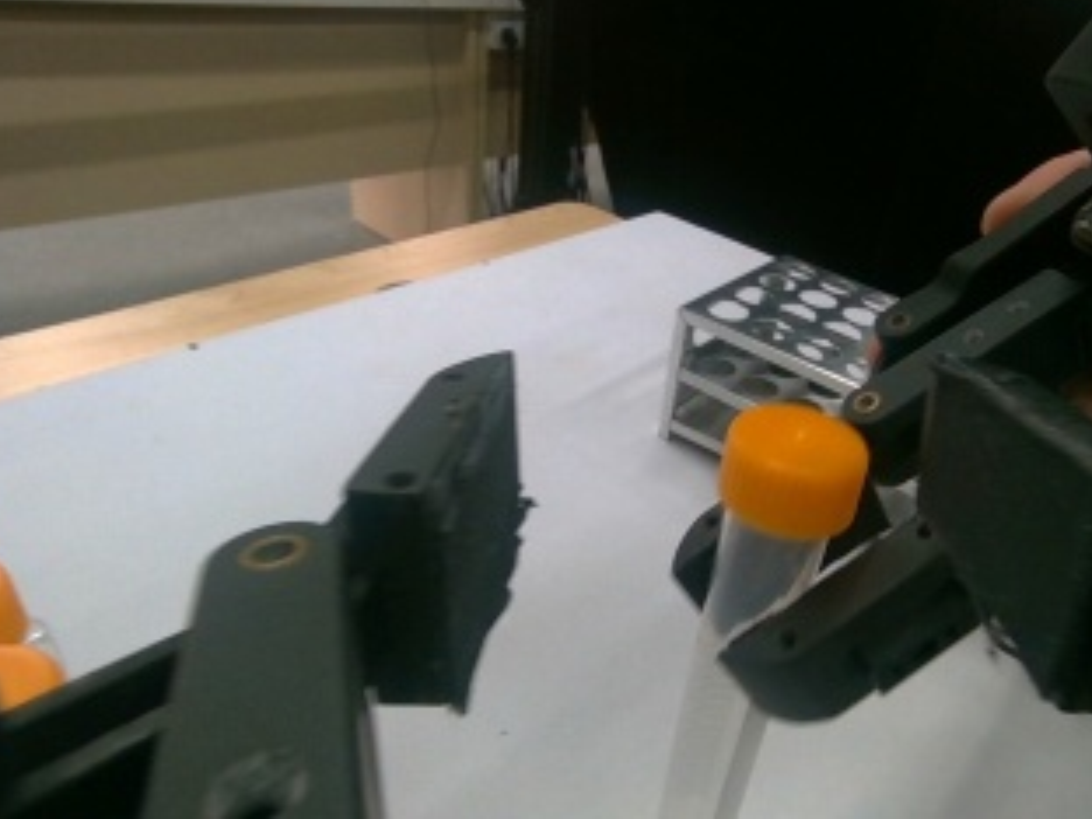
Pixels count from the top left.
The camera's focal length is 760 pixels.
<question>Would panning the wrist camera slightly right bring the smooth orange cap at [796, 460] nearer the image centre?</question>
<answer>yes</answer>
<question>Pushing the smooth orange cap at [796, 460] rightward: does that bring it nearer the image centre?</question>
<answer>no</answer>
